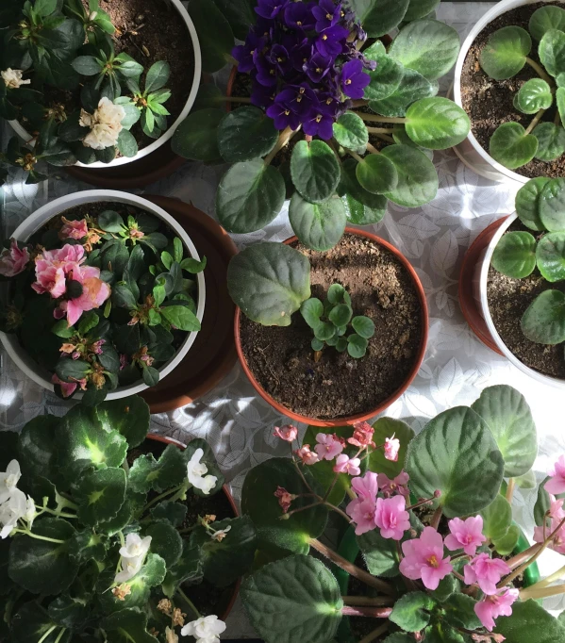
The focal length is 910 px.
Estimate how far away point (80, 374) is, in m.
0.530
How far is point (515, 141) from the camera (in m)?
0.603
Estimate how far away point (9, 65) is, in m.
0.529
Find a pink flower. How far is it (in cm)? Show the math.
Position in the image: (425, 559)
Opposite edges: (422, 532), (431, 588)
Size in pixels = √((431 − 422)² + (588 − 532)²) = 57 px
Physical size ≈ 3.0 cm
Depth = focal length × physical size / size in pixels = 910 × 3.0 / 57 = 47.9 cm
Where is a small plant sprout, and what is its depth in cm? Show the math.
Position in the image: (337, 323)
Opposite edges: (310, 298), (366, 351)
Size in pixels = √((366 − 310)² + (351 − 298)²) = 77 px
Physical size ≈ 4.9 cm
Depth = focal length × physical size / size in pixels = 910 × 4.9 / 77 = 57.9 cm
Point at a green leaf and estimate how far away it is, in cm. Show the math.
Position in the image: (456, 462)
Opposite edges: (445, 411), (466, 515)
Size in pixels = √((466 − 445)² + (515 − 411)²) = 106 px
Physical size ≈ 5.9 cm
Depth = focal length × physical size / size in pixels = 910 × 5.9 / 106 = 50.7 cm
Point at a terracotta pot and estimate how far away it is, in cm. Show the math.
Position in the image: (390, 398)
Opposite edges: (281, 413), (419, 279)
Size in pixels = √((419 − 281)² + (413 − 279)²) = 192 px
Physical size ≈ 12.5 cm
Depth = focal length × physical size / size in pixels = 910 × 12.5 / 192 = 59.2 cm
